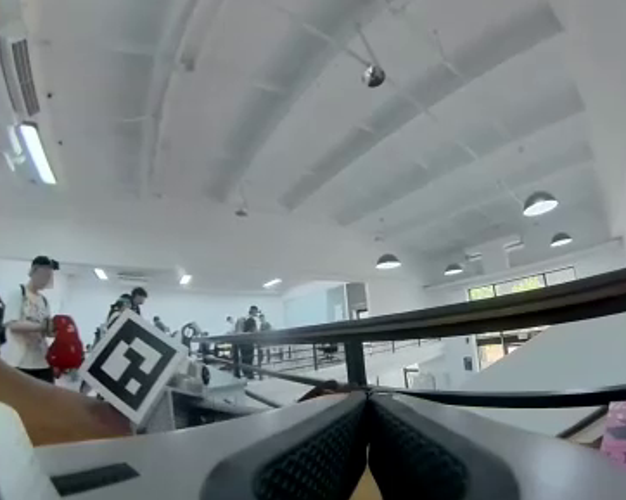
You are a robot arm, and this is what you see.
Along the viewing direction, how far away is point (268, 66)? Use m. 2.66 m from the camera.
How far is point (540, 258) from point (588, 353)? Use m. Close to 6.09 m.
Find the depth of point (540, 258). Use m. 5.27 m.
Taking point (588, 353) as the closer one, how much farther is point (355, 265)? Use m. Just about 5.29 m.
Distance of point (424, 156) from the lens? Use m. Approximately 4.25 m.
Looking at this photo, what's the depth of point (467, 61)? Use m. 2.46 m or so.
Distance, point (268, 66) to point (467, 61)? Use m. ~2.41 m
